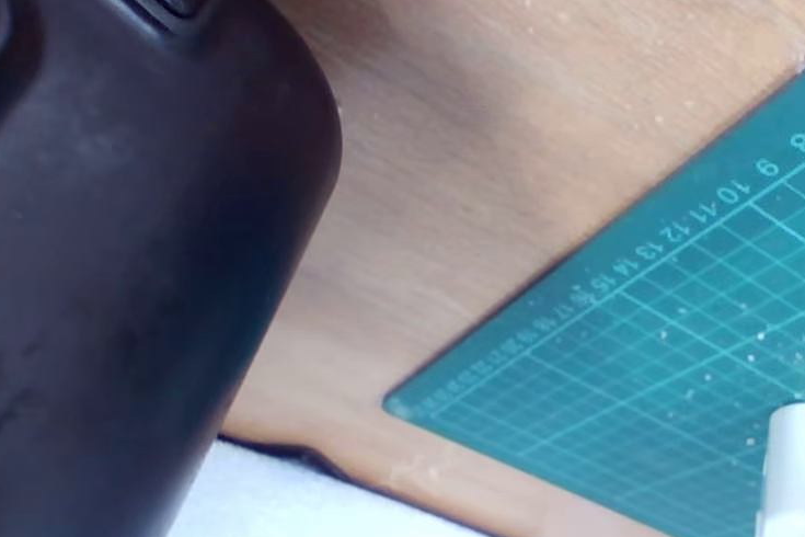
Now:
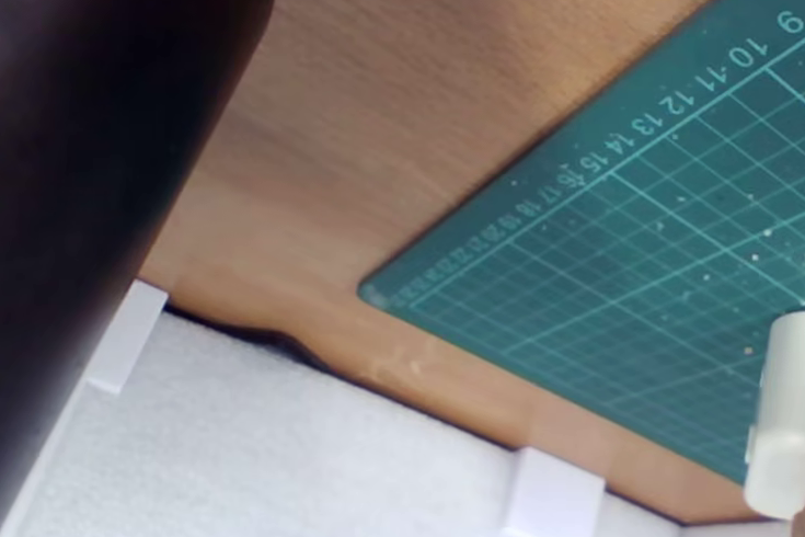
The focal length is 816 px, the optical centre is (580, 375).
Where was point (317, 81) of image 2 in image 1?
[357, 226]
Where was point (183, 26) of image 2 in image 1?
[278, 205]
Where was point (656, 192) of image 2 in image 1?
[659, 305]
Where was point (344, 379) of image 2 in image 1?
[364, 488]
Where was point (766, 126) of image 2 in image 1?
[753, 248]
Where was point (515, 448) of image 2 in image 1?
out of view
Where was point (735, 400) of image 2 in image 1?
[740, 489]
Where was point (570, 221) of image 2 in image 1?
[582, 334]
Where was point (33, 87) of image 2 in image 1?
[172, 264]
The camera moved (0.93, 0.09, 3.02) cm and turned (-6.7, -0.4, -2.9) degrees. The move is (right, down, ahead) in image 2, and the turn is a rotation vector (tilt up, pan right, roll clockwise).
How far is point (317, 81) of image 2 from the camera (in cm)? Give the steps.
In image 1: (357, 226)
Lens distortion: small
With the camera's turn undone = (357, 226) rotated by (6.7, 0.4, 2.9) degrees = (367, 114)
Shift in x = 367 - 317 = 50 px
Pixels from centre = 367 - 580 = -213 px
Depth = (focal length · move right - pixels from centre · move ahead) / shift = (816 · 0.93 - (-213) · 3.02) / 50 = (758.88 - (-643.26)) / 50 = 1402.14 / 50 = 28.0 cm
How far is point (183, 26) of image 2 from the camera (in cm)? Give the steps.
In image 1: (278, 205)
Lens distortion: small
With the camera's turn undone = (278, 205) rotated by (6.7, 0.4, 2.9) degrees = (286, 87)
Shift in x = 286 - 183 = 103 px
Pixels from centre = 286 - 580 = -294 px
Depth = (focal length · move right - pixels from centre · move ahead) / shift = (816 · 0.93 - (-294) · 3.02) / 103 = (758.88 - (-887.88)) / 103 = 1646.76 / 103 = 16.0 cm
